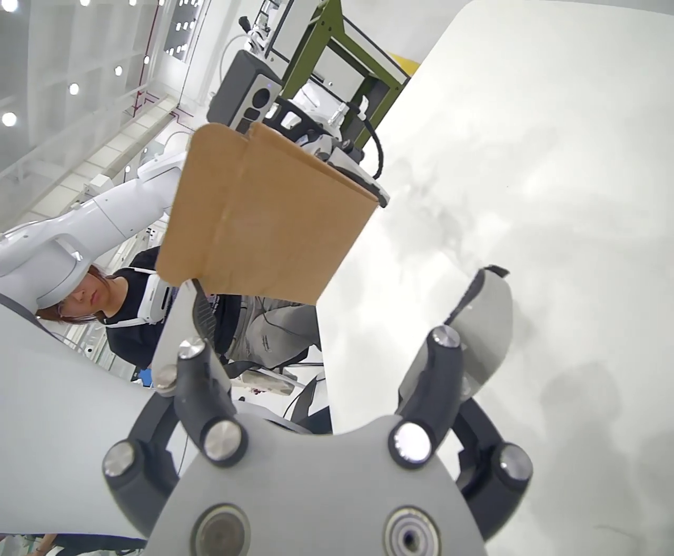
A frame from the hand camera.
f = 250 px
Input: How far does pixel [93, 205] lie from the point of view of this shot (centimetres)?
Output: 43.5 cm
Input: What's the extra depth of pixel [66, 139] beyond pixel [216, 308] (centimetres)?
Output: 298.8 cm
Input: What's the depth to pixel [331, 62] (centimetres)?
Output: 108.4 cm
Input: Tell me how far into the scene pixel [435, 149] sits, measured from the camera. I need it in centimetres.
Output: 37.9 cm
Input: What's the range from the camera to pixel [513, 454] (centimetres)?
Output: 6.4 cm
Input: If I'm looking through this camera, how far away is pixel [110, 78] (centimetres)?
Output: 420.8 cm
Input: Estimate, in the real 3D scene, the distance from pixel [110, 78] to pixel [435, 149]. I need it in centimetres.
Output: 640.6 cm
